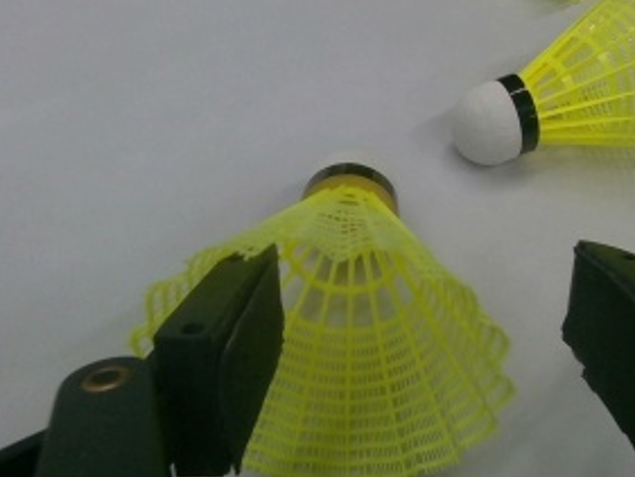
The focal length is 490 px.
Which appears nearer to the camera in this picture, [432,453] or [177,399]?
[177,399]

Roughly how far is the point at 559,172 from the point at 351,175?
0.312 feet

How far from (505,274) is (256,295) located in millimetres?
86

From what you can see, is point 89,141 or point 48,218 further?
point 89,141

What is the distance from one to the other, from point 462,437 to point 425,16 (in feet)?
0.637

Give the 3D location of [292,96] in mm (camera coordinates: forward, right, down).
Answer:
(189, -9, -54)

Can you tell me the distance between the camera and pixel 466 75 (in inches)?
7.88

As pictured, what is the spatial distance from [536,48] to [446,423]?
18.1 cm

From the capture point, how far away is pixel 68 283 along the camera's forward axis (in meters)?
0.138

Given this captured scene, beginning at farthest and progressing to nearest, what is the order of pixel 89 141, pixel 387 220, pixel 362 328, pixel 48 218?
pixel 89 141, pixel 48 218, pixel 362 328, pixel 387 220

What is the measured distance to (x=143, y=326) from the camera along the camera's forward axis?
0.417 feet

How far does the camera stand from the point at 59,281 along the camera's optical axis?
139mm

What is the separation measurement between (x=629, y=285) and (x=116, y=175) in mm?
146

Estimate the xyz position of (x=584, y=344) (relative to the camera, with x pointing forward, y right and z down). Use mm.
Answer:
(85, 49, 20)

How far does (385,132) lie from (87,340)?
4.51 inches

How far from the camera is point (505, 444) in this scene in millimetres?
109

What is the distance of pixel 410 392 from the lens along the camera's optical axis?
11.6cm

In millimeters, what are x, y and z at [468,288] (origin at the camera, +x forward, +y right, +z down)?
(129, 41, 13)

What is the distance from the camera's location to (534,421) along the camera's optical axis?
112mm

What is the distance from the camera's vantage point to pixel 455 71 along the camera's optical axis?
7.97 inches

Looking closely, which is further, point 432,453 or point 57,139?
point 57,139

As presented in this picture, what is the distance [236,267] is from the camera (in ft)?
0.288

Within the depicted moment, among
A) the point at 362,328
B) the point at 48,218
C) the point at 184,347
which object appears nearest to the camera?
the point at 184,347
